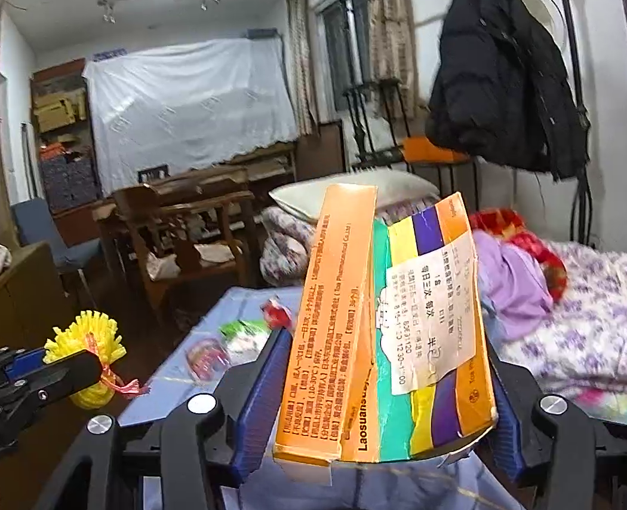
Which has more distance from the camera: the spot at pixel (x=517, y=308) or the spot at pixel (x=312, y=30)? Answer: spot at pixel (x=312, y=30)
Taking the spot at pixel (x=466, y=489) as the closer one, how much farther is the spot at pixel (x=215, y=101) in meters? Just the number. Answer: 2.89
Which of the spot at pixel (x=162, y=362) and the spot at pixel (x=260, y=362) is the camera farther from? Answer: spot at pixel (x=162, y=362)
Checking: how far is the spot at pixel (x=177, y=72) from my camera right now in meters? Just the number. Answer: 2.99
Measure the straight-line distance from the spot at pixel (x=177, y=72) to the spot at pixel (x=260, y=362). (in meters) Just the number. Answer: 3.60
